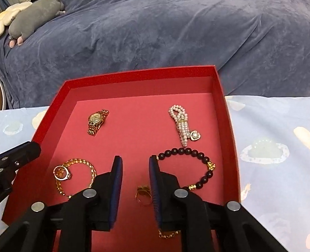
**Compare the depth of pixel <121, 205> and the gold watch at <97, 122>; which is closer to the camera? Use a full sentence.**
Measured from the camera, the closer of pixel <121, 205> and the gold watch at <97, 122> is pixel <121, 205>.

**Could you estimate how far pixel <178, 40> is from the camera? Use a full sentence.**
By my estimate, pixel <178, 40> is 584 millimetres from the camera.

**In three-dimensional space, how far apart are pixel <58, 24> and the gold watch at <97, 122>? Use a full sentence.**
The actual distance between pixel <58, 24> and the gold watch at <97, 122> is close to 814 millimetres.

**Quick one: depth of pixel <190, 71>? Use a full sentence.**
Pixel <190, 71> has a depth from the camera of 224 millimetres.

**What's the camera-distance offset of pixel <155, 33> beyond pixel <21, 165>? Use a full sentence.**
Along the optical axis, pixel <155, 33> is offset behind pixel <21, 165> by 455 millimetres.

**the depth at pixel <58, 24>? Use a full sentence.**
Measured from the camera, pixel <58, 24> is 693 millimetres away.

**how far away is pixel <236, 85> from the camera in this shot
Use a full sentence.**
From the lens, pixel <236, 85> is about 637 millimetres away.

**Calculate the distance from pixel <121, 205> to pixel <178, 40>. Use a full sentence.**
As the crow flies, pixel <121, 205> to pixel <178, 40> is 587 millimetres.

